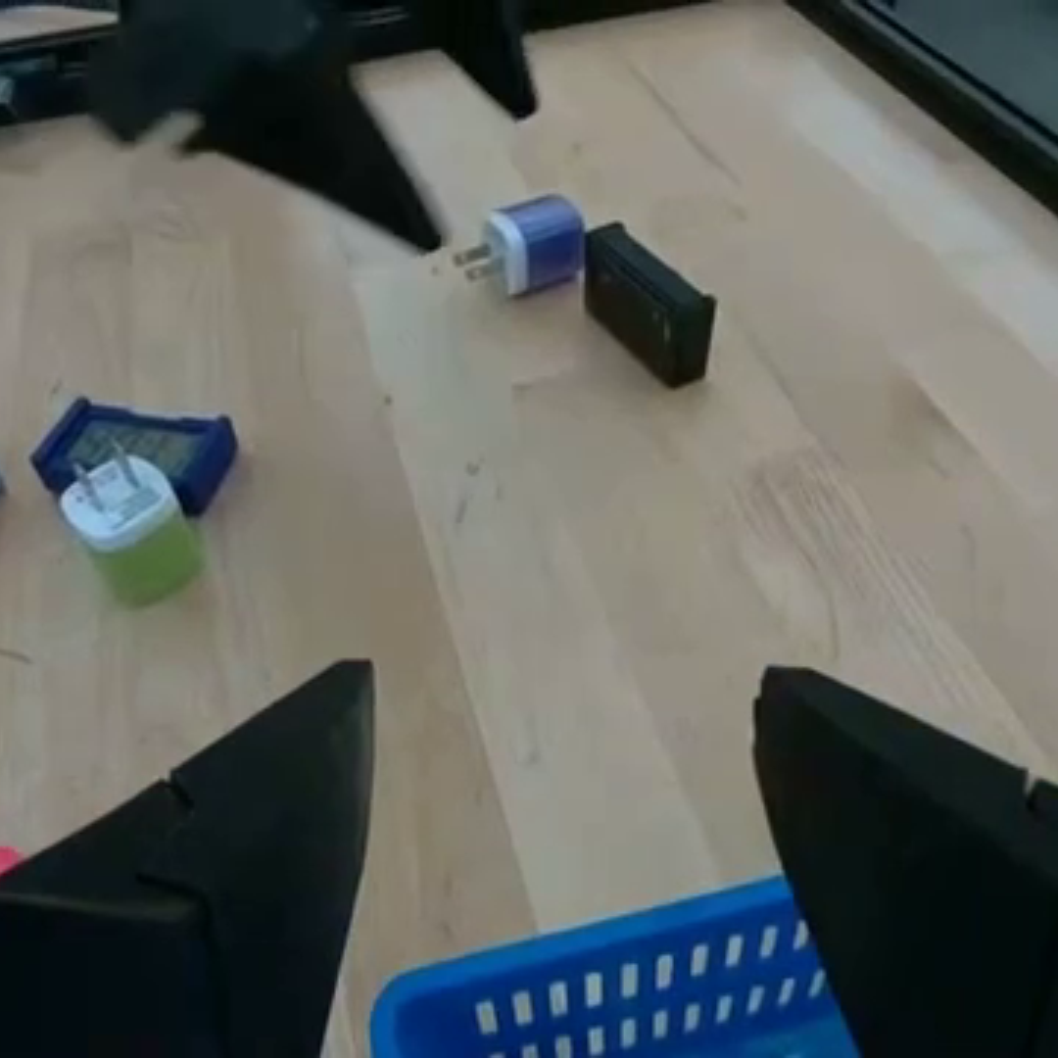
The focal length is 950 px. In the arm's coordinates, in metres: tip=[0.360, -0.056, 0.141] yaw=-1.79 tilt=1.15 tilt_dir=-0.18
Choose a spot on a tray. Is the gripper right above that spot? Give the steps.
Tray: pixel (612, 985)
Spot straight below the gripper: (568, 966)
Error right in the picture ≈ 0.009 m
Error up in the picture ≈ 0.002 m
Picture right, in the arm's axes = (cos(yaw), sin(yaw)) = (cos(-1.79), sin(-1.79)) = (-0.217, -0.976)
Picture up, in the arm's axes = (-sin(yaw), cos(yaw)) = (0.976, -0.217)
Move = error right × picture right + error up × picture up = 0.009 × (-0.217, -0.976) + 0.002 × (0.976, -0.217) = (0.000, -0.009) m
Goal = tip + move = (0.360, -0.056) + (0.000, -0.009) = (0.360, -0.065) m
Distance to move = √(0.000² + (-0.009)²) = 0.009 m
Lined up (within 0.02 m)? 0.009 < 0.02, so yes
